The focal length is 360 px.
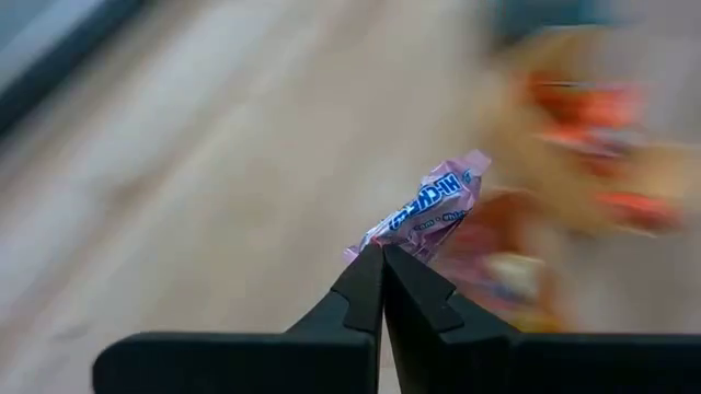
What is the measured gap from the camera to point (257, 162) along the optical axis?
258 mm

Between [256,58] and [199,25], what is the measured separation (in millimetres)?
51

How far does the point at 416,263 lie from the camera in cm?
9.0

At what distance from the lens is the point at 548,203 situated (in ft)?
0.93

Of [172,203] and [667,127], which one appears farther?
[667,127]

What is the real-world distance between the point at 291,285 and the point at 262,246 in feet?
0.11

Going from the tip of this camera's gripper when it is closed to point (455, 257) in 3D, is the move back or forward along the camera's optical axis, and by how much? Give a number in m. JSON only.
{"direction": "forward", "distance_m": 0.144}

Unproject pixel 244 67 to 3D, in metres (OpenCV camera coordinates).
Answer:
(-0.083, -0.102, 0.271)

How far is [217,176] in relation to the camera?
0.25 metres

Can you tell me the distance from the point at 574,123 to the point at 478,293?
152 mm

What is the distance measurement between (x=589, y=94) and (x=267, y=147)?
257 millimetres

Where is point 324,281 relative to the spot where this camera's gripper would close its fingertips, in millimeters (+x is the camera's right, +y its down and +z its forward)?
(-30, 38, 139)

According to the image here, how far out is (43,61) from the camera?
0.785 ft

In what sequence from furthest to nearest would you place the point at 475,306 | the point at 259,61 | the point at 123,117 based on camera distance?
the point at 259,61 → the point at 123,117 → the point at 475,306

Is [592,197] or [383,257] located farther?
[592,197]

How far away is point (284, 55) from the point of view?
279 mm

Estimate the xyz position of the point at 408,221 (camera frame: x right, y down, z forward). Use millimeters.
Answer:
(17, 7, 111)

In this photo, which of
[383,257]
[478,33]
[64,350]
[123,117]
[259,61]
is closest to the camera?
[383,257]

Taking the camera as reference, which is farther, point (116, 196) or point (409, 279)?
point (116, 196)

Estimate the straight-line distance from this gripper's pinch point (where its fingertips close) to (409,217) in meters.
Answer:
0.02

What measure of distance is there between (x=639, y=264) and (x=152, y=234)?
14.83 inches

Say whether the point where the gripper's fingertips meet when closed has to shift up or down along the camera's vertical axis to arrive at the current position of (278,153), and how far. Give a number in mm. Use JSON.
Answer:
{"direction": "up", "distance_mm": 53}

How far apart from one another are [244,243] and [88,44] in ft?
0.60

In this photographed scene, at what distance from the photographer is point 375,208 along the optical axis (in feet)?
0.87

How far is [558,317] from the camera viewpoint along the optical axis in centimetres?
25.8

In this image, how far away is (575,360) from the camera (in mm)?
35

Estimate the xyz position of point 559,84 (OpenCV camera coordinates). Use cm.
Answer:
(16.2, -9.1, 27.7)
